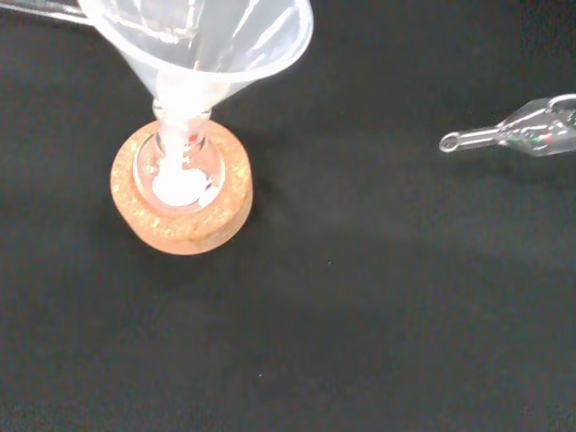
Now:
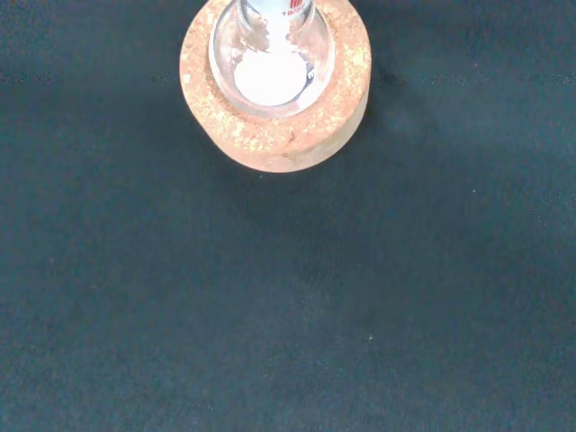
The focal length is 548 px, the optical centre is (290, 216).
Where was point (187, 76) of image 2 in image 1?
[116, 186]
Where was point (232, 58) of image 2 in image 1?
[150, 173]
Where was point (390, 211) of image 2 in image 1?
[271, 279]
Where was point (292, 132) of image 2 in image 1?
[195, 223]
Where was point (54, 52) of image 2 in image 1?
[9, 170]
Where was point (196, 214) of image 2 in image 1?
[122, 290]
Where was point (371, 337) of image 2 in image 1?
[259, 376]
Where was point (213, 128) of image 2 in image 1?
[136, 222]
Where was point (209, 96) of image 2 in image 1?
[133, 200]
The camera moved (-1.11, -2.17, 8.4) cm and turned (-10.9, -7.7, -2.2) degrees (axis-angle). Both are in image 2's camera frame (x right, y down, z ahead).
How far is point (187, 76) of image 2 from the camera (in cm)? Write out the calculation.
Match in image 1: (116, 186)
Lens distortion: small
Corrected for the turn = (116, 186) rotated by (10.9, 7.7, 2.2) degrees = (194, 76)
Shift in x = 194 - 187 = 7 px, too small to triangulate
Depth by eye ≈ 22.5 cm
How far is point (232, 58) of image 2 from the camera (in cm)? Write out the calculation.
Match in image 1: (150, 173)
Lens distortion: small
Corrected for the turn = (150, 173) rotated by (10.9, 7.7, 2.2) degrees = (227, 63)
Shift in x = 227 - 232 = -5 px, too small to triangulate
Depth by eye ≈ 21.0 cm
